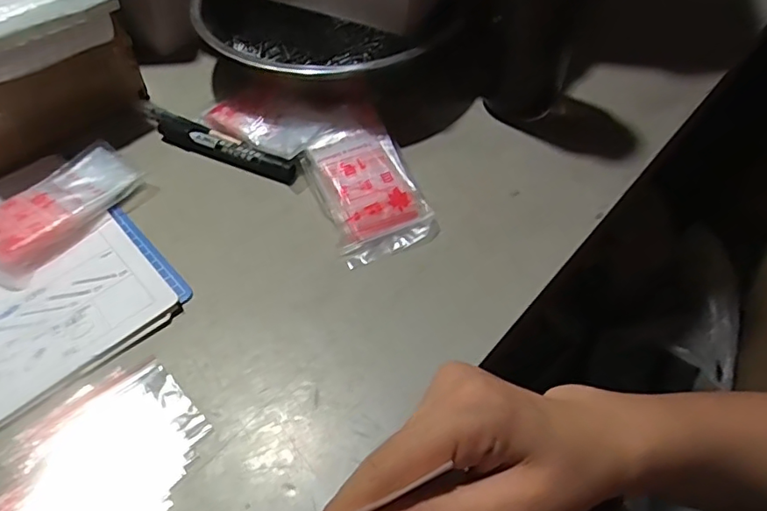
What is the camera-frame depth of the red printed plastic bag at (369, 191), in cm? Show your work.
Opposite edges: (331, 129), (387, 255)
Actual span across the view ≈ 10.6 cm
Apparent span = √((387 - 331)² + (255 - 129)²) = 138 px
Focal length ≈ 560 px
Depth = focal length · actual span / apparent span = 560 · 10.6 / 138 = 43.0 cm
